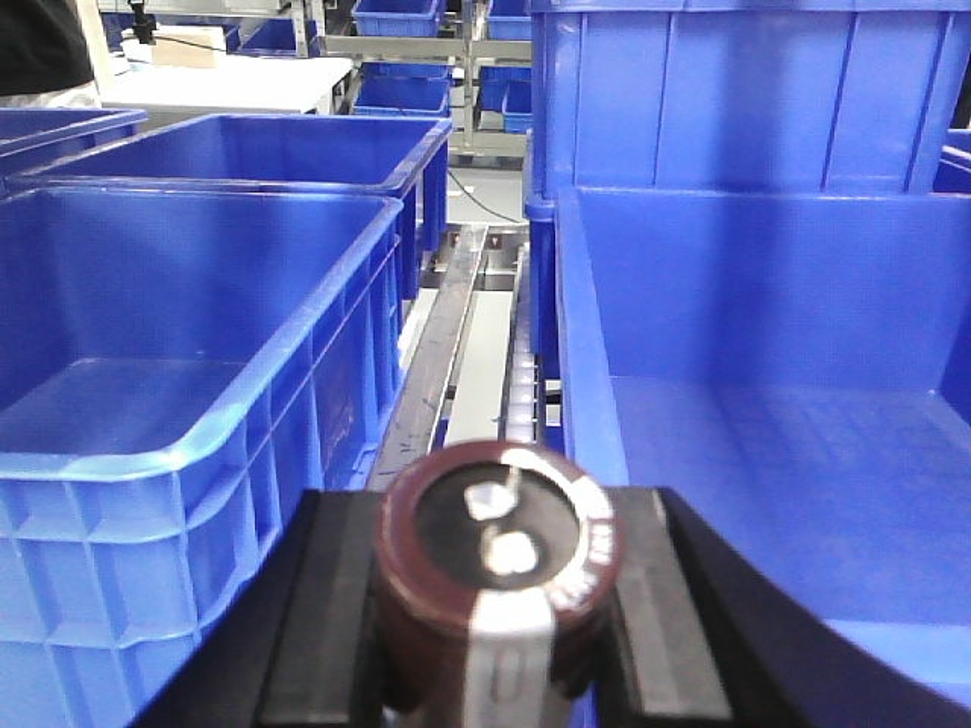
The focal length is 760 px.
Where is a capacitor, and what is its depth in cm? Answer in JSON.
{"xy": [501, 537], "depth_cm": 8.6}
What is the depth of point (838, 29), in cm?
54.2
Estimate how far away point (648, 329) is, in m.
0.621
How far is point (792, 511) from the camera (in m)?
0.486
